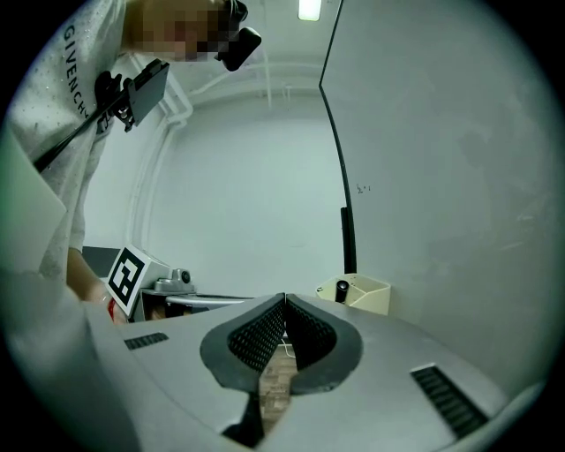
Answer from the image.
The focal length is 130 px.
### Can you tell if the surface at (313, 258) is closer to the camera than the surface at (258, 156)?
Yes

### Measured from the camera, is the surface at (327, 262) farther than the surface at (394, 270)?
Yes

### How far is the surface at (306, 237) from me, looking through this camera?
1.6 m

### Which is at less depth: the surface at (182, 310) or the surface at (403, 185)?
The surface at (182, 310)

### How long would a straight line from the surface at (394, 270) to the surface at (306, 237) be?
1.4 m

